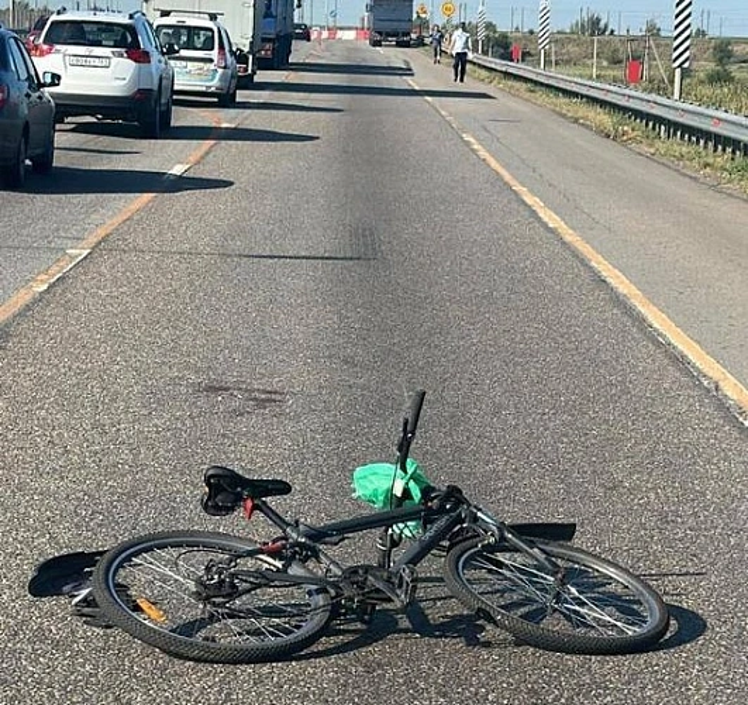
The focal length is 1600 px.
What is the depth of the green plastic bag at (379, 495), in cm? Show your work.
Edges: (408, 458), (408, 539)
Actual size ~ 25.4 cm
Size in the image = 539 - 458 = 81 px
Distance from the camera = focal length * actual size / size in the image = 1600 * 25.4 / 81 = 501.7 cm
